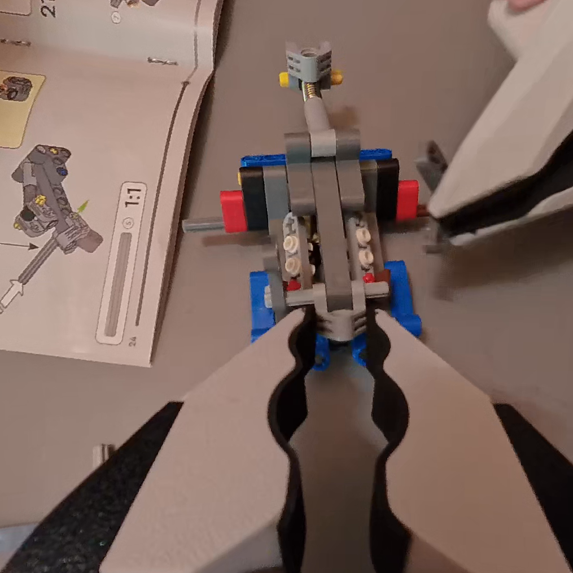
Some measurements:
Looking at this photo, what's the depth of the surface at (534, 262)?

18.0 centimetres

What's the camera's distance to the surface at (346, 276)?

14.2 centimetres

Distance from camera: which is greater, the surface at (275, 319) or the surface at (60, 21)?

The surface at (60, 21)

From this vantage point, how far off is the surface at (196, 170)?

20.6 centimetres

Let me check the distance from the surface at (346, 276) to the surface at (196, 170).

9.5 centimetres

Find the distance between the surface at (371, 383) and the camera.

16.5 centimetres

distance from camera to the surface at (55, 511)?

7.2 centimetres

